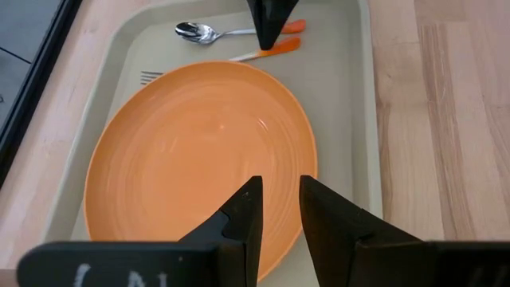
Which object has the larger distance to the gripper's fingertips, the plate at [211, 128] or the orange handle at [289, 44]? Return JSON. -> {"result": "orange handle"}
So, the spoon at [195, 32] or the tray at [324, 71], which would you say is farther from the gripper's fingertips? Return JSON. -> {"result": "spoon"}
